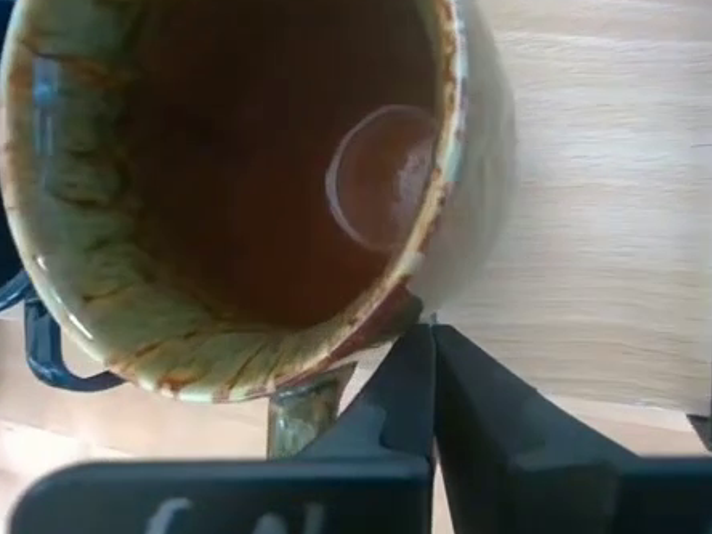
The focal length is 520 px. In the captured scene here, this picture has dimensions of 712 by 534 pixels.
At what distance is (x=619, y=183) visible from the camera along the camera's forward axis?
0.528 ft

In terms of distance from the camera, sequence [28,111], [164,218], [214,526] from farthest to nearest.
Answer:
[164,218] → [28,111] → [214,526]

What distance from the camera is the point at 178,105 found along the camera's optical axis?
0.144 metres

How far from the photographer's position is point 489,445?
0.201 ft

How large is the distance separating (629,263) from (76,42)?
164mm

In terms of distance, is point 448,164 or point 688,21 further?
point 688,21

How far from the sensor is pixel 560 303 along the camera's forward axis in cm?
17.1

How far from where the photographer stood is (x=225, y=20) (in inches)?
5.29

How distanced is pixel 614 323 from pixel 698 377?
2.8 cm

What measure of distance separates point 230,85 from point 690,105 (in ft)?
0.448

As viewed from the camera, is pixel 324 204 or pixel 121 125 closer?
pixel 121 125

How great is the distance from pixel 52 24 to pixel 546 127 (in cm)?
14.2

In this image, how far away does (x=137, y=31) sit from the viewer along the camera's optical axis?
128mm

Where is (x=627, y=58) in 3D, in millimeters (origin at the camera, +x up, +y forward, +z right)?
(67, 160, 87)

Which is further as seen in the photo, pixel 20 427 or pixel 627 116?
pixel 20 427

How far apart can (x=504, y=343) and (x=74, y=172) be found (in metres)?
0.138

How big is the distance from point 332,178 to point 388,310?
0.099 m

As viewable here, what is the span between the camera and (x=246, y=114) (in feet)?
0.509

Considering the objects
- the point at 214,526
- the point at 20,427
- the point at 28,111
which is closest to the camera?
the point at 214,526

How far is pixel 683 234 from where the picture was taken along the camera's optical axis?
15.4 cm

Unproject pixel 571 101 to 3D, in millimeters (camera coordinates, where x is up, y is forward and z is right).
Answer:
(55, 169, 72)

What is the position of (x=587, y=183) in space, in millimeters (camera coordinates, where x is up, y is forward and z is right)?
(27, 166, 76)

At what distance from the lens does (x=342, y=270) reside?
0.164 meters
